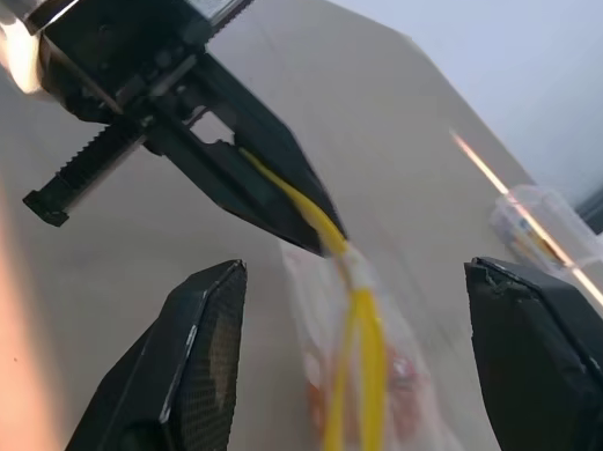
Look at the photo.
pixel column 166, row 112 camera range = 151 millimetres
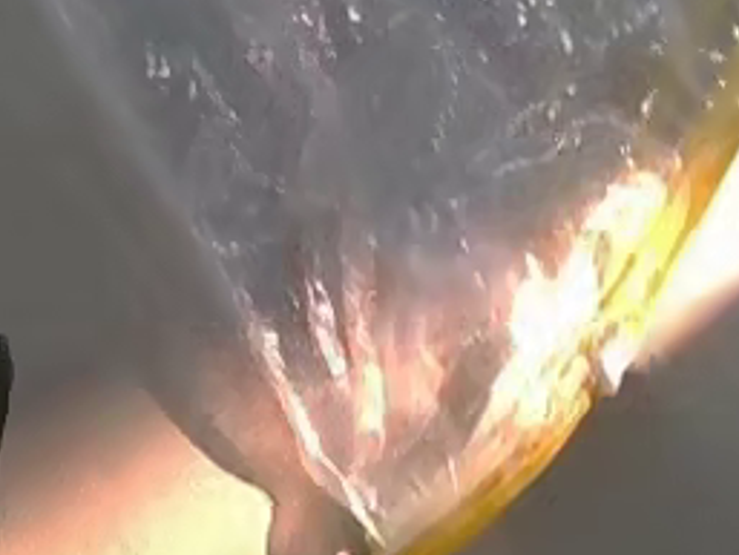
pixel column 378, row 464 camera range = 149 millimetres
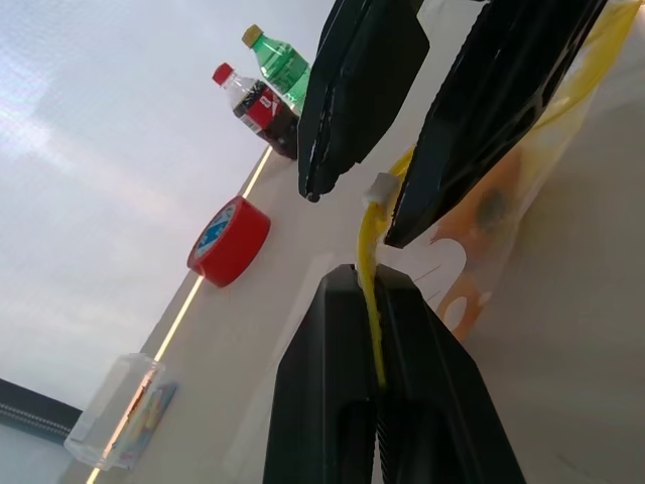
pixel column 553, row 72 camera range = 75 millimetres
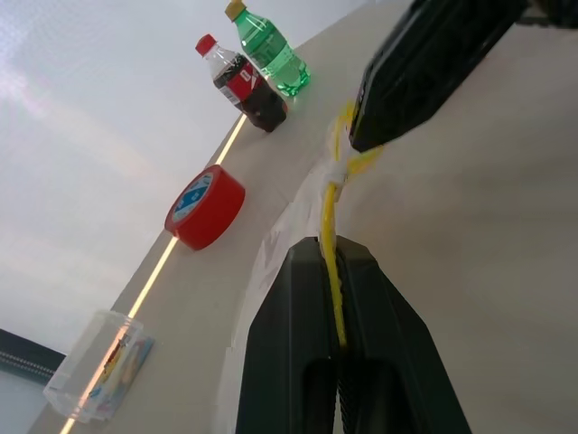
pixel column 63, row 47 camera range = 706 millimetres
